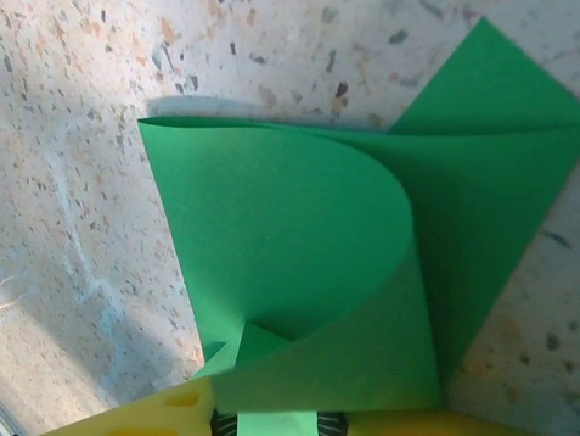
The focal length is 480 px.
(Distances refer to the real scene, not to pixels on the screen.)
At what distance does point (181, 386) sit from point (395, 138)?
0.178ft

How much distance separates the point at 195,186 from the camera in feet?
0.300

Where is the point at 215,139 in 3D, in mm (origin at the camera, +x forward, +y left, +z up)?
(82, 13, 13)

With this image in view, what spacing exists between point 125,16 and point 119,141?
3.0 centimetres

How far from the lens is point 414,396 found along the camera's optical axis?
2.95 inches

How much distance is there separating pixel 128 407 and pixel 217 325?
0.035m

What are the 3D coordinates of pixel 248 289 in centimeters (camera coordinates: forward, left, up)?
(9.3, 0.8, -1.4)

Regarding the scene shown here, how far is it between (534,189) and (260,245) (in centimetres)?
4.6

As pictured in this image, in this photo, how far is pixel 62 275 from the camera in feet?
0.571

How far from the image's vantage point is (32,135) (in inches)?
5.50

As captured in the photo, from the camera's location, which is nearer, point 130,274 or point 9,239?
point 130,274

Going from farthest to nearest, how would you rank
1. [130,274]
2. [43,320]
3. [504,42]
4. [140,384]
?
[43,320], [140,384], [130,274], [504,42]

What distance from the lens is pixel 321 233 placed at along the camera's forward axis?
0.076 m

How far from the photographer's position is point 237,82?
7.6cm

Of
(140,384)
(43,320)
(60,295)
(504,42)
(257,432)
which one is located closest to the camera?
(504,42)

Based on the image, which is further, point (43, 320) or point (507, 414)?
point (43, 320)

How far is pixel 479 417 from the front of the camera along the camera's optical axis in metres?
0.071

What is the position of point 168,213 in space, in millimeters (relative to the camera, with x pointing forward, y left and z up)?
(101, 26, 1)

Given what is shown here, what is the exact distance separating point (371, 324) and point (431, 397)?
0.58 inches

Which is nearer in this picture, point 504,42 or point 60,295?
point 504,42

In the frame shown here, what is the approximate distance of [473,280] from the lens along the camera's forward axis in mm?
63

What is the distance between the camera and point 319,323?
85mm

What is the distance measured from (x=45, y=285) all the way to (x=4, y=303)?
0.321 ft
